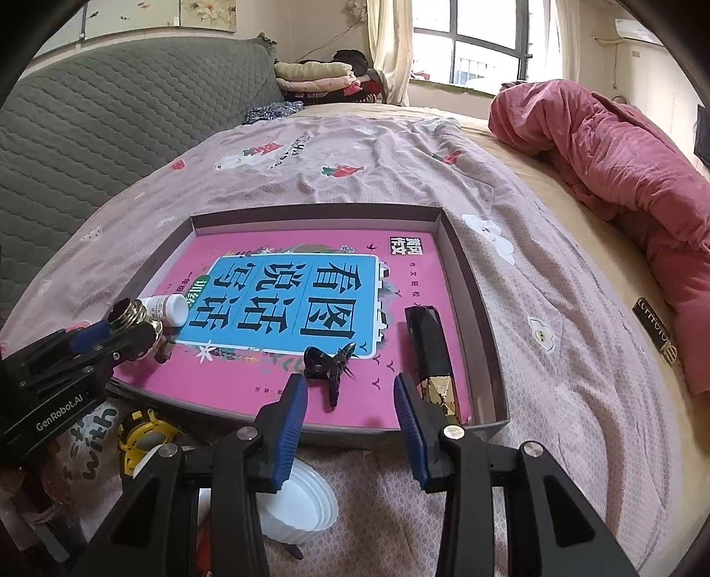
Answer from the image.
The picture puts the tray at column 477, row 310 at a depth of 6.7 inches.
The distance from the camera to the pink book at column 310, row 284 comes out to 9.0 inches.
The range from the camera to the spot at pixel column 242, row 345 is 7.3 inches.
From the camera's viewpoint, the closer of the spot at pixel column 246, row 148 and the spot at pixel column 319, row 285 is the spot at pixel column 319, row 285.
